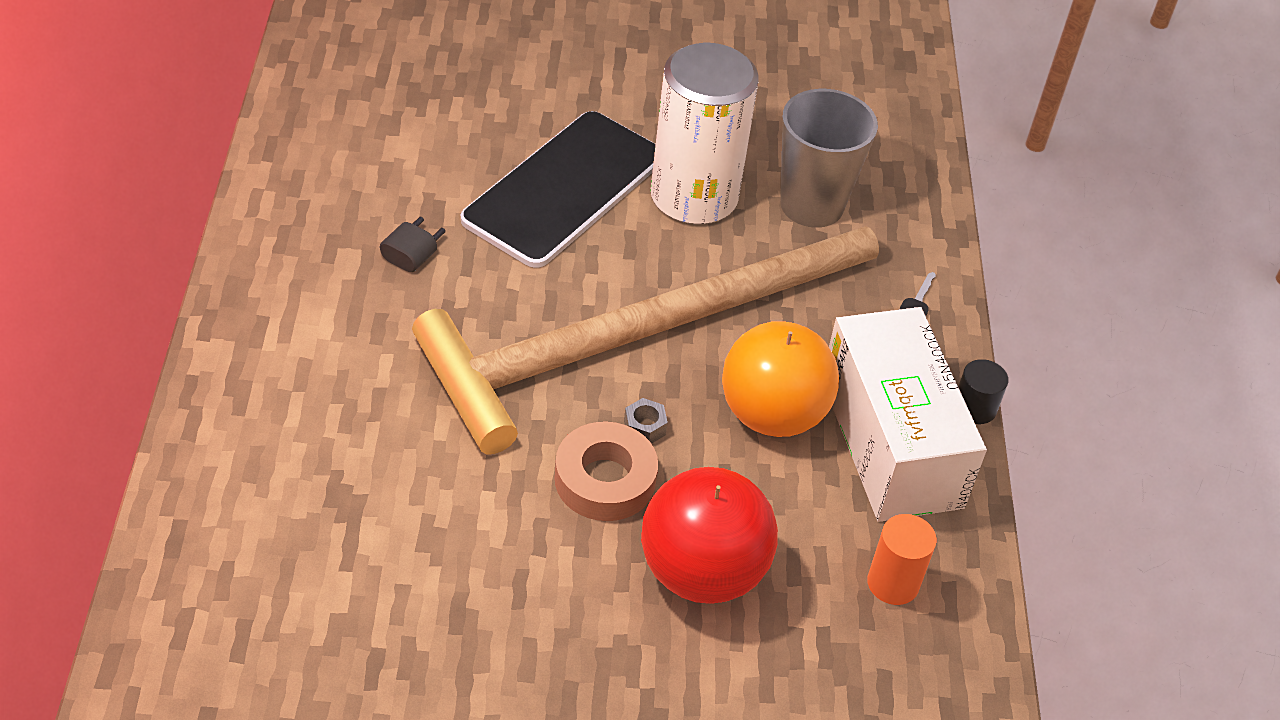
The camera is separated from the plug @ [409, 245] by 1175 mm.
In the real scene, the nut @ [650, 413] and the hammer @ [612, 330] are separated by 65 mm, point to point.
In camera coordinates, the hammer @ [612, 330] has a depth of 1133 mm.
